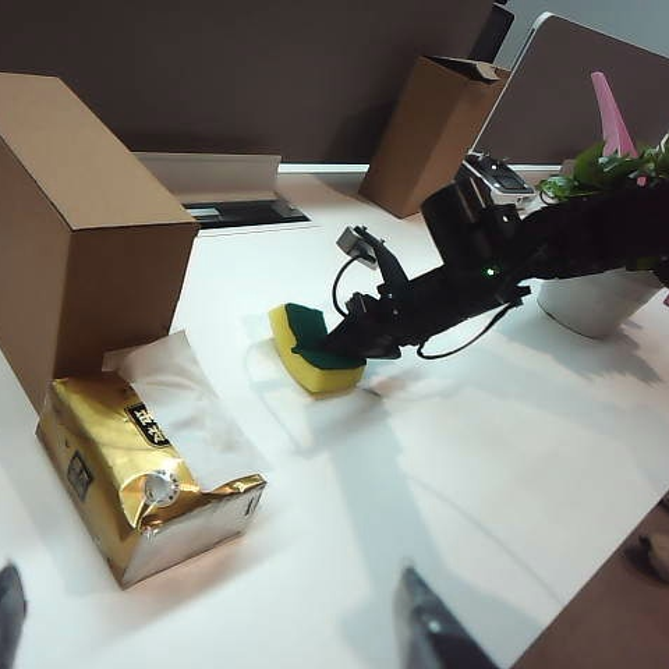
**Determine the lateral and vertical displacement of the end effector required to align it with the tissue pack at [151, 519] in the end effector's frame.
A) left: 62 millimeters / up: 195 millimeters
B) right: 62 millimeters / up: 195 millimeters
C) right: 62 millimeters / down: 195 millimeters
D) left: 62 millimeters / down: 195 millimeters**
D)

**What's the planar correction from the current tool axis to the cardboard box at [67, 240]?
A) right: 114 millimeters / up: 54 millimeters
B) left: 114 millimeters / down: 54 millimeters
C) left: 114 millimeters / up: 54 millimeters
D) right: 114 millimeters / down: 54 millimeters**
B)

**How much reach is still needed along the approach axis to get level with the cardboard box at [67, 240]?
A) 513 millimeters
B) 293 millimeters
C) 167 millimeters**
B)

